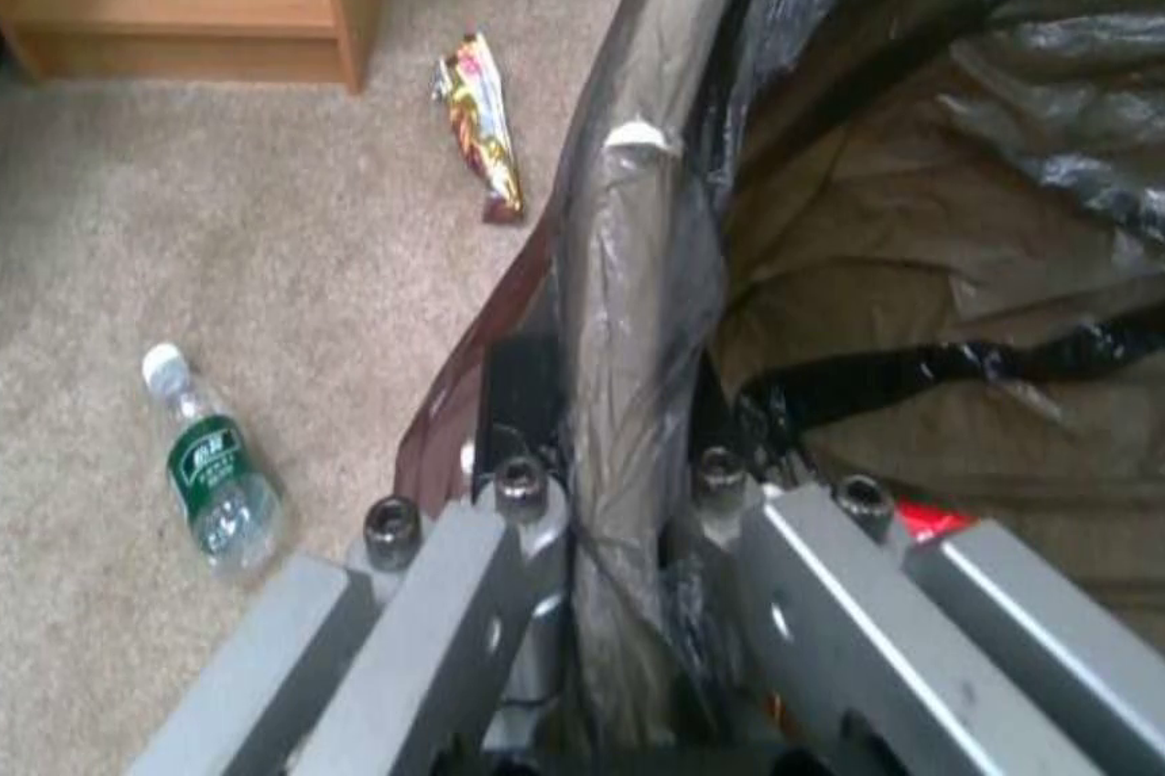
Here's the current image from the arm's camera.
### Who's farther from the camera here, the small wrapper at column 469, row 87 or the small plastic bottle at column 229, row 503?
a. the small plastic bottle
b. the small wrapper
b.

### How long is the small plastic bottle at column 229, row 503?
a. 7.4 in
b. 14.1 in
a.

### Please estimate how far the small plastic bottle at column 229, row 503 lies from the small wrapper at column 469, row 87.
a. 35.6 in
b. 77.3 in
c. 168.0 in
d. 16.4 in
d.

